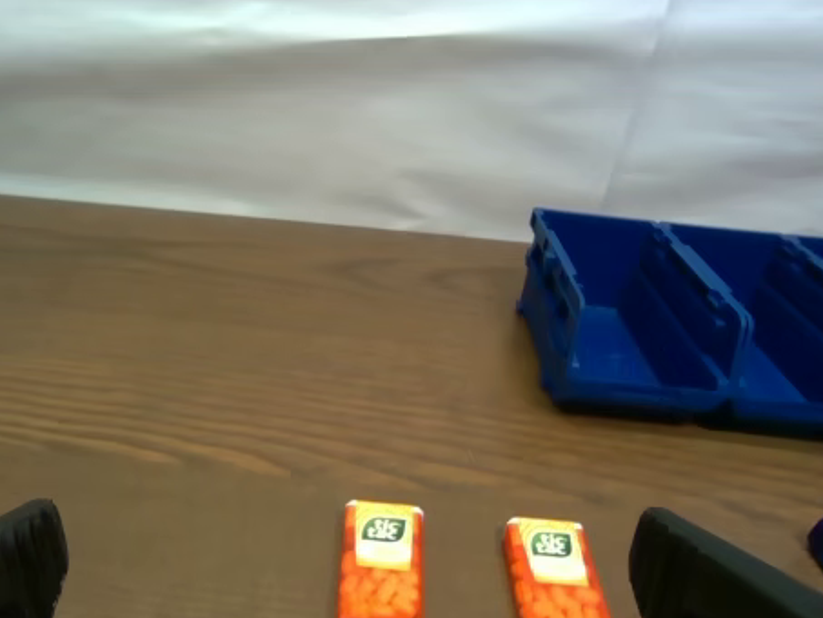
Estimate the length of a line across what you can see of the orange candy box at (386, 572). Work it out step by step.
Actual size ~ 3.5 cm
Endpoints: (342, 569), (420, 575)
Size in pixels = sqrt((420 - 342)**2 + (575 - 569)**2) = 78 px
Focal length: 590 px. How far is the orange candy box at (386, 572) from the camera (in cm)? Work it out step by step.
Depth = focal length * actual size / size in pixels = 590 * 3.5 / 78 = 26.5 cm
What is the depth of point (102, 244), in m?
0.55
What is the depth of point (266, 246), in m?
0.57
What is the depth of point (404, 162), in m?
0.58
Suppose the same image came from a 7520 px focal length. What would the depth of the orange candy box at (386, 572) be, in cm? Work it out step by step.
Depth = focal length * actual size / size in pixels = 7520 * 3.5 / 78 = 337.4 cm
